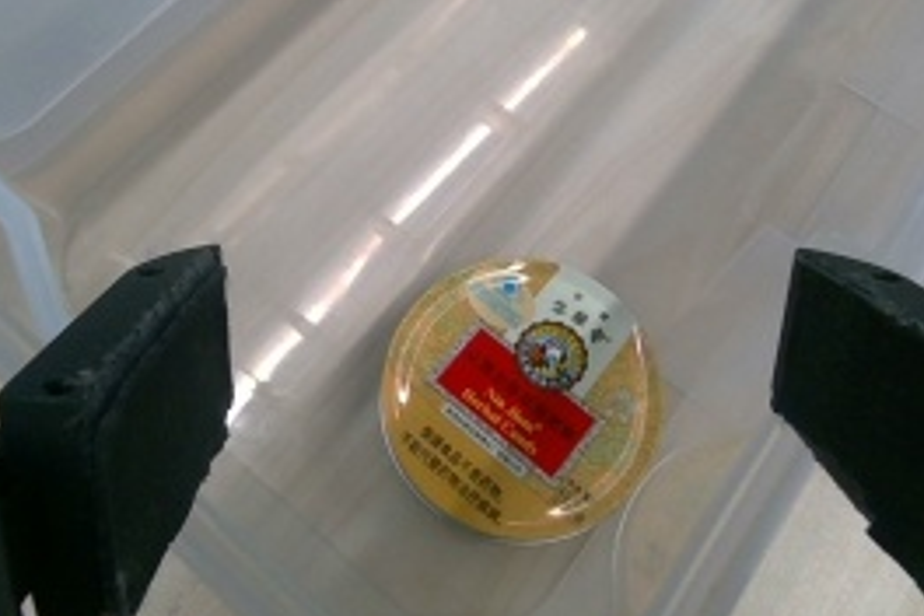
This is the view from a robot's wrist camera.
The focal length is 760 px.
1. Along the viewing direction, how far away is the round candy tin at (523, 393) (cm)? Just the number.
18.8
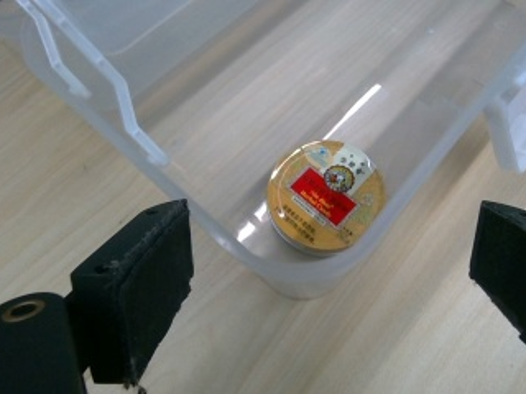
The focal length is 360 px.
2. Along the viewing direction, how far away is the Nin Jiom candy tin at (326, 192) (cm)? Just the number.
21.0
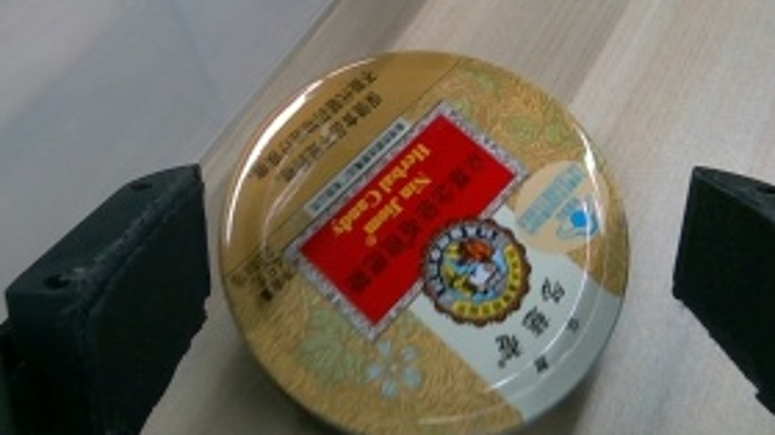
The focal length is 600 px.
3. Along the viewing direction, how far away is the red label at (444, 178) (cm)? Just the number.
10.7
